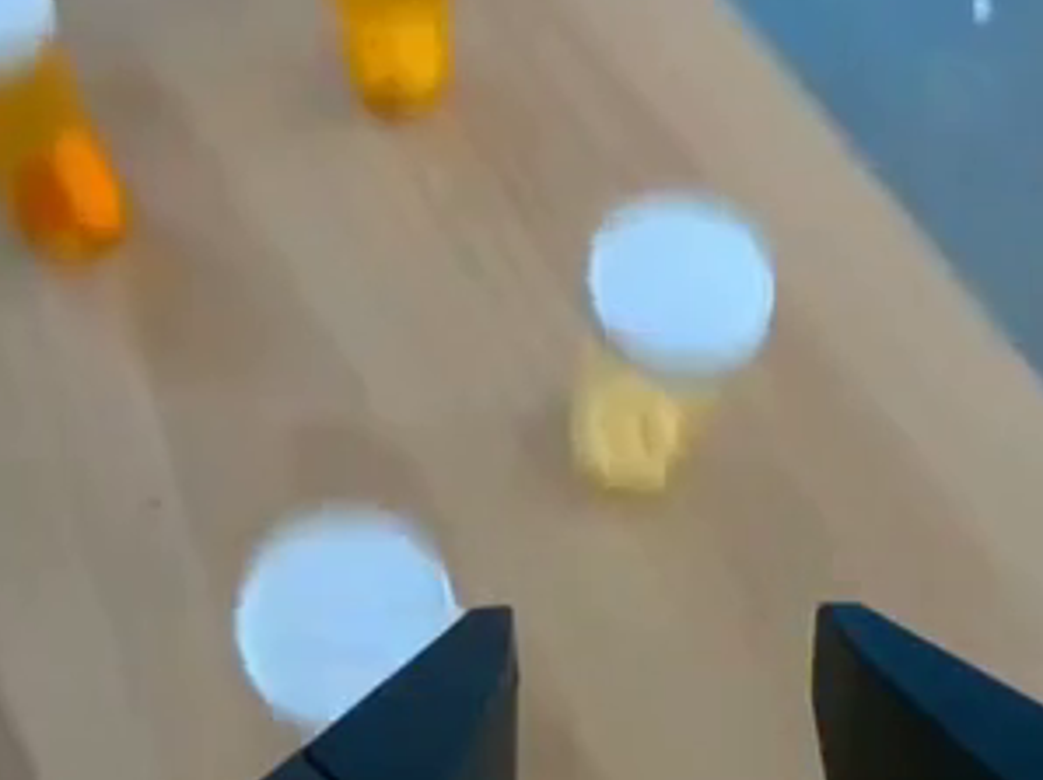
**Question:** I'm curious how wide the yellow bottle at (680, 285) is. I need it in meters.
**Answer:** 0.021 m

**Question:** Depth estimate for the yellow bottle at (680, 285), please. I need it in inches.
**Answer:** 6.2 in

